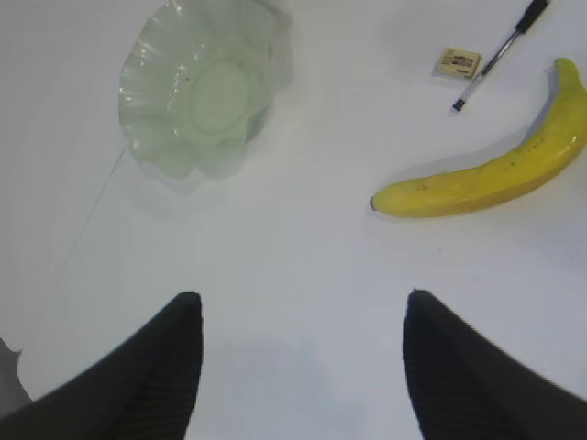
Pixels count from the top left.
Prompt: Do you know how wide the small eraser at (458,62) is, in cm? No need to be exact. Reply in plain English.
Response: Looks like 3 cm.

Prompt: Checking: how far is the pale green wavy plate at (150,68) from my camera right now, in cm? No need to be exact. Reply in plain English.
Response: It's about 54 cm away.

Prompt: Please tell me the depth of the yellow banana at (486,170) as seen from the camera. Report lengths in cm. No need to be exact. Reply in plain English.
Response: I'd say 36 cm.

